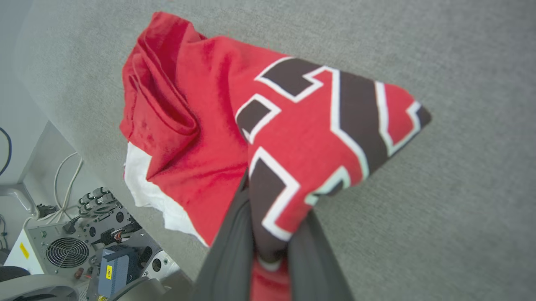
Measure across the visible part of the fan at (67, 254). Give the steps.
Real size ≈ 9.7 cm
Edges: (67, 237), (67, 268)
Size in pixels = 268 - 237 = 31 px
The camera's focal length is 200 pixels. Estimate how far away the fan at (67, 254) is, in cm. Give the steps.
Distance = focal length · real size / size in pixels = 200 · 9.7 / 31 = 62.6 cm
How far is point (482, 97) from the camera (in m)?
0.128
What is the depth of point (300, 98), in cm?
8.1
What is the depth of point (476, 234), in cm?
12.1
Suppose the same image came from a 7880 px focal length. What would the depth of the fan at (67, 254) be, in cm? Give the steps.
Distance = focal length · real size / size in pixels = 7880 · 9.7 / 31 = 2465.7 cm
